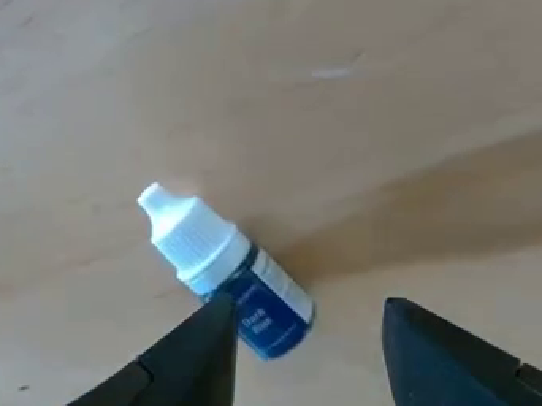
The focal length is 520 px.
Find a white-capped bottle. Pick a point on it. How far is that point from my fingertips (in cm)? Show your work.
Where the fingertips would meet: pixel (318, 323), depth ≈ 11.0 cm
White-capped bottle: pixel (221, 262), depth ≈ 11.1 cm
Ahead = object depth - fingertip depth = 11.1 - 11.0 = 0.1 cm
Right of the fingertips ≈ -2.1 cm
Down from the fingertips ≈ -1.3 cm
Total distance = sqrt(ahead^2 + right^2 + down^2) = sqrt(0.1^2 + (-2.1)^2 + (-1.3)^2) = 2.5 cm
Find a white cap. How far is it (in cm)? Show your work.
Pixel: (198, 240)
Edges: (145, 190), (230, 275)
Apparent size = sqrt((230 - 145)^2 + (275 - 190)^2) = 120 px
Physical size ≈ 2.8 cm
Depth = focal length * physical size / apparent size = 520 * 2.8 / 120 = 12.1 cm
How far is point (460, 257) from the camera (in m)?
0.122
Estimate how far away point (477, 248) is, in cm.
12.0
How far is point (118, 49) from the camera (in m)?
0.104
